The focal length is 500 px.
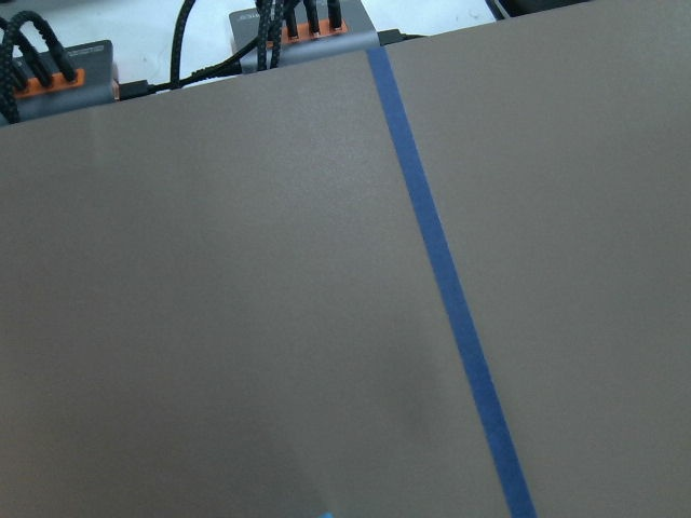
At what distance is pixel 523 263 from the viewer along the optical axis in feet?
0.74

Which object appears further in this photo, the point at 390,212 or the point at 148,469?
the point at 390,212

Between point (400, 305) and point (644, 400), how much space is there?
0.368ft

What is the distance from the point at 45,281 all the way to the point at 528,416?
21.2cm

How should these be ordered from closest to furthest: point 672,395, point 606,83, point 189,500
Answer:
point 189,500
point 672,395
point 606,83

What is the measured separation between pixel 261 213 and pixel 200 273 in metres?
0.04

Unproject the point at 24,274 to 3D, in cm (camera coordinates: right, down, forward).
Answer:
(-13.7, 0.7, 21.2)

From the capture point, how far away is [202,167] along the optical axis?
0.23m

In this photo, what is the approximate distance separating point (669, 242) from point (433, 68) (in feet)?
0.46

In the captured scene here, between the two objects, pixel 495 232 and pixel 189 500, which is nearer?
pixel 189 500

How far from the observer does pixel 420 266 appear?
0.22 metres

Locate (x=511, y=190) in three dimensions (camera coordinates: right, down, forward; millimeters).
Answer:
(77, -32, 235)

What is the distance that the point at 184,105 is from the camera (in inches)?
9.31

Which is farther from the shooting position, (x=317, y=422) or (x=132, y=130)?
(x=132, y=130)

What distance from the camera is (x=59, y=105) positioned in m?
0.30

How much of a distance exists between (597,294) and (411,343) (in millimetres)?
88

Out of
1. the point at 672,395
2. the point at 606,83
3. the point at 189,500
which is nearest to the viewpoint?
the point at 189,500

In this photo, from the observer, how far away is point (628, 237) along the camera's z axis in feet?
0.76

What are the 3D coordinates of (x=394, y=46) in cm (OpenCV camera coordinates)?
(2.4, -10.6, 25.2)

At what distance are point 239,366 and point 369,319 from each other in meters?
0.06

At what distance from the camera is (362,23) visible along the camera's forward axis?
338 mm

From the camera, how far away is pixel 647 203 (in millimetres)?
238

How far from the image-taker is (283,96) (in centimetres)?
24.1
